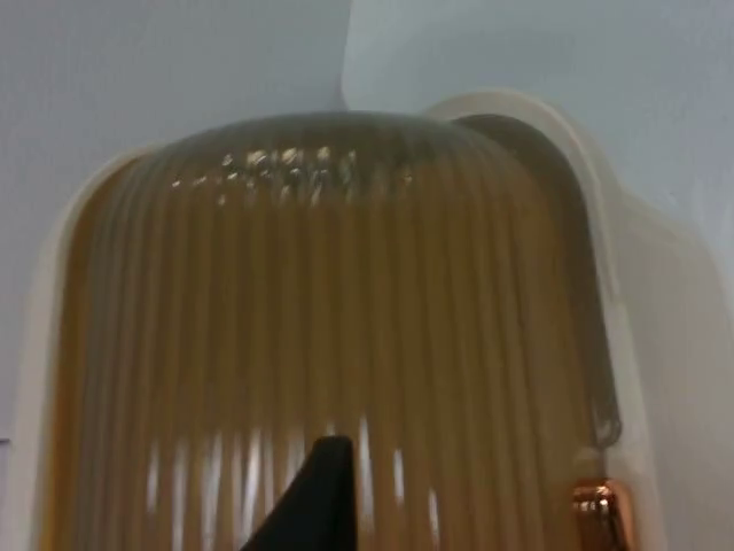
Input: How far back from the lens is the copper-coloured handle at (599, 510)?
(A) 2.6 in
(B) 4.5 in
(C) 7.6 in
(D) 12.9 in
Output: (C)
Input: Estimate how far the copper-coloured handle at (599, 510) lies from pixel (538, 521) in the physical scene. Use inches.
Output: 0.7 in.
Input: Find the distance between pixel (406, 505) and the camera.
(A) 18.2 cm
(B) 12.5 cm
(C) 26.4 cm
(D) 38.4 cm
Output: (A)
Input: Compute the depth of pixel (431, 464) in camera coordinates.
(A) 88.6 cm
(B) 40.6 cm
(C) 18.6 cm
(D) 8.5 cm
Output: (C)
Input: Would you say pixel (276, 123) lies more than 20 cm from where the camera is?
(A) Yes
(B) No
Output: (A)
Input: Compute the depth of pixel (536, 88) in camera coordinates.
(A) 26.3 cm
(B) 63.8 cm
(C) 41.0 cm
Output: (C)
